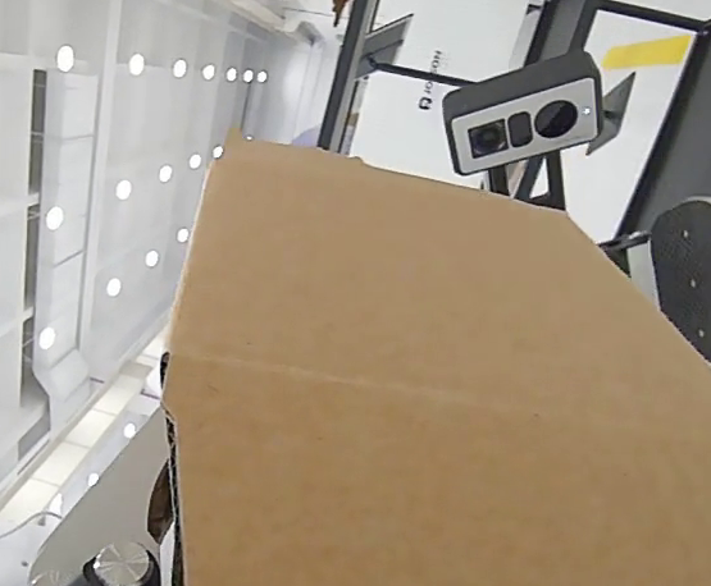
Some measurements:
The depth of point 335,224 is 0.115 m.
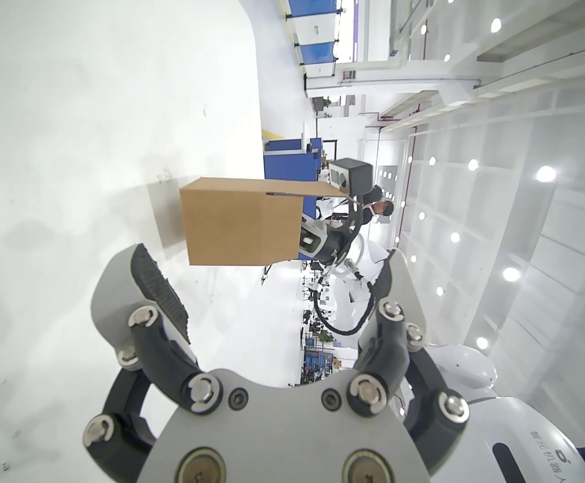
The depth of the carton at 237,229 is 0.214 m.
